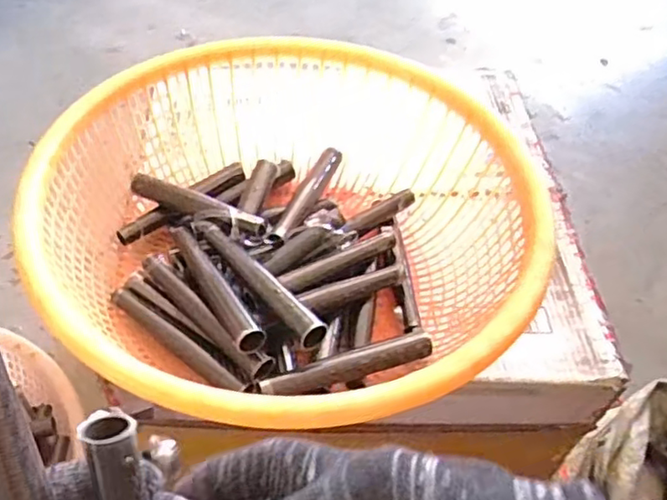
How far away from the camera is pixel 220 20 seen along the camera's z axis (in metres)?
1.424

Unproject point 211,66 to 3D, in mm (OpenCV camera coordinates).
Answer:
(-122, -180, 627)

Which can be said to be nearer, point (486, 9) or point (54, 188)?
point (54, 188)

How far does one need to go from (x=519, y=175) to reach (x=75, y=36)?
3.412ft

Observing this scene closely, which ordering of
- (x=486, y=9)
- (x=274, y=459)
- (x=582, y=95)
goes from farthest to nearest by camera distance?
(x=486, y=9) → (x=582, y=95) → (x=274, y=459)

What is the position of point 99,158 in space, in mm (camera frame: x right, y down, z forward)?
(-215, -83, 564)

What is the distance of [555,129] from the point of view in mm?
1209

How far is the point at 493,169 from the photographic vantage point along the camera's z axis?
0.579 meters

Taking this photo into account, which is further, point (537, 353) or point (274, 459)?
point (537, 353)

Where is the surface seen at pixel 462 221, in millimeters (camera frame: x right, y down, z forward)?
(114, -25, 601)

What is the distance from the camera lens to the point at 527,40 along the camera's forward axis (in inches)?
55.49

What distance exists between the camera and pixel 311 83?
0.650 metres

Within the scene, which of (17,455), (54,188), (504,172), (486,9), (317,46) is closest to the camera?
(17,455)

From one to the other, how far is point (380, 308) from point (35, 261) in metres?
0.295

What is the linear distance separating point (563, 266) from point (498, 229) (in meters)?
0.115

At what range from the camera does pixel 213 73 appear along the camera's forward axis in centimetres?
63.1

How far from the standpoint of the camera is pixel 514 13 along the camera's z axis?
4.865 ft

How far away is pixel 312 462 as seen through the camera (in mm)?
254

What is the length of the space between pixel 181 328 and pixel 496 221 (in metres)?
0.281

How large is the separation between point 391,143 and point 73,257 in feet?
1.067

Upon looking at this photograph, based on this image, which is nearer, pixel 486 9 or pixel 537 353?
pixel 537 353

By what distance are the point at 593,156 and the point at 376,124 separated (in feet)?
2.133

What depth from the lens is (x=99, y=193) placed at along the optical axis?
0.568 m
